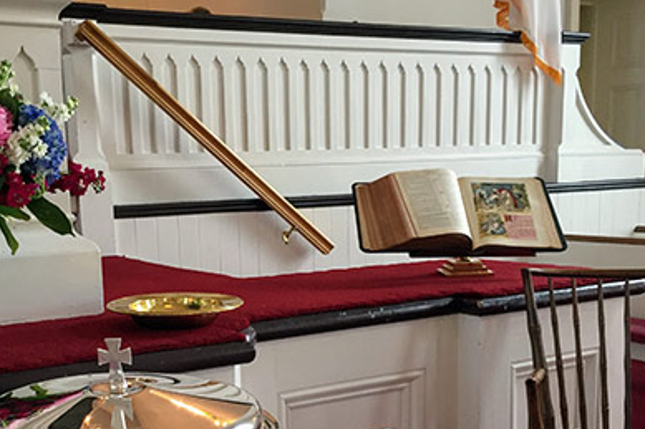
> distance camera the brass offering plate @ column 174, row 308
The camera is 8.1 feet from the brass offering plate @ column 174, row 308.
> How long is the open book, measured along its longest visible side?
Around 1.6 feet long.
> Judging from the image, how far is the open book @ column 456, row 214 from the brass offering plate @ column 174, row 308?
Estimated: 3.1 feet.
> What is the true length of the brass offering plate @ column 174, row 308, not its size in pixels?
I'd say 0.9 feet.
